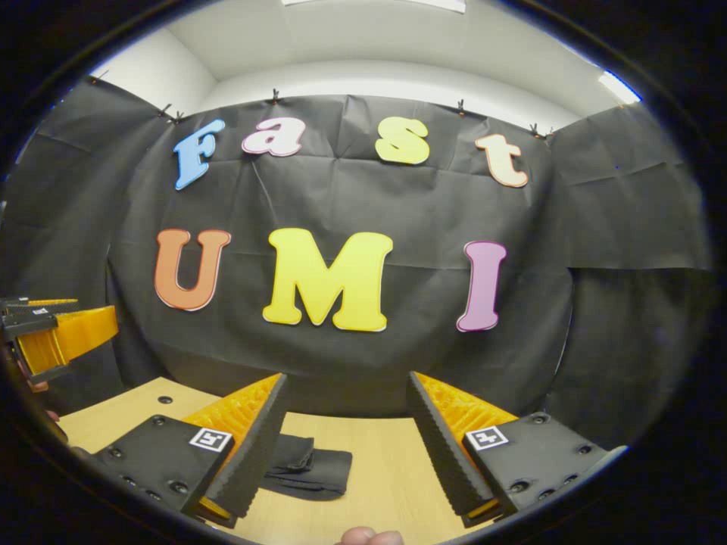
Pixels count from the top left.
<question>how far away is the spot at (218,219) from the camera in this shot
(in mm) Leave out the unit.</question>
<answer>680</answer>
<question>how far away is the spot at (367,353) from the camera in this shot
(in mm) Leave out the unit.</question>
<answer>657</answer>
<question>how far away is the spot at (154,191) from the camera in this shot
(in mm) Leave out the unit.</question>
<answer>677</answer>
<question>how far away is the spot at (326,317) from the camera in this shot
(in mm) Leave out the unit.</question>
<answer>668</answer>
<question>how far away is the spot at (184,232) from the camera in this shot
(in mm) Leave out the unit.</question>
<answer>669</answer>
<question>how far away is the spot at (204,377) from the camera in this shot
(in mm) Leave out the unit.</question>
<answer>621</answer>
